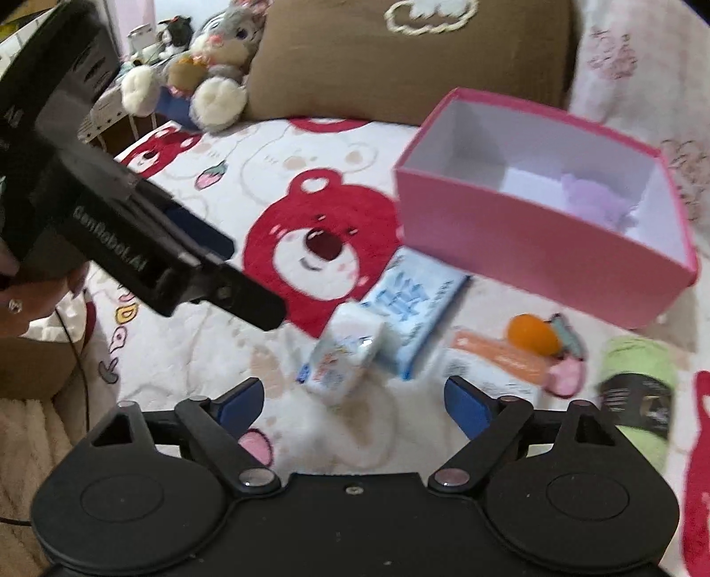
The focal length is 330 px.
> If this photo were turned upside down, which would then appear lower in it: the small white packet near <351, 339> or the purple plush?
The purple plush.
> If this photo were printed on thin paper and held up to a light, would the blue-white tissue pack look to the left or right of the orange egg-shaped sponge when seen from the back?
Right.
> When shrinking the frame from the left edge only, which survives the crop longest, the orange egg-shaped sponge or the small white packet near <351, 339>?
The orange egg-shaped sponge.
> Scanning this photo from top to bottom, which do you reach first, the small white packet near <351, 339> or the purple plush?
The purple plush.
> If the purple plush shifted slightly right in the frame, would the horizontal distance between the purple plush and the small white packet near <351, 339> shrink?
No.
